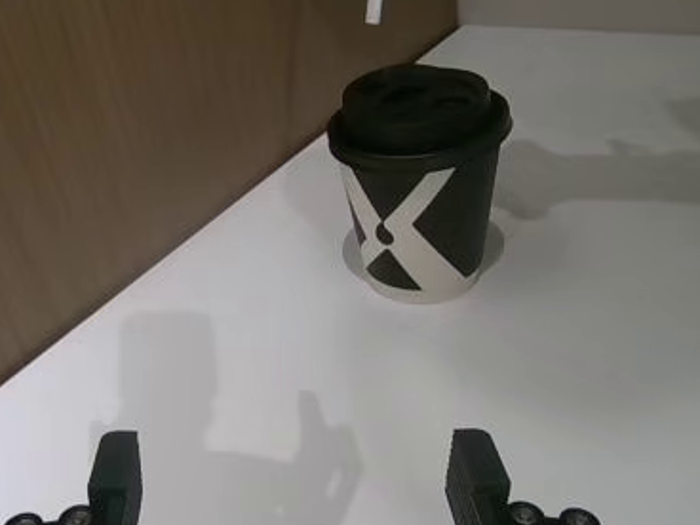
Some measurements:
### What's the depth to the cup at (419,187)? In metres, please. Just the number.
0.364

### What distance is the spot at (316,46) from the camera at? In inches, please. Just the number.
23.3

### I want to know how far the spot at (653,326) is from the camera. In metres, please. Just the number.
0.388

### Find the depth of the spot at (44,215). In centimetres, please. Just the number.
40.0

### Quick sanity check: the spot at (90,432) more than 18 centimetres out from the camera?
Yes

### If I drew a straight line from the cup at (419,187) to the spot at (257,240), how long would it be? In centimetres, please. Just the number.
16.0

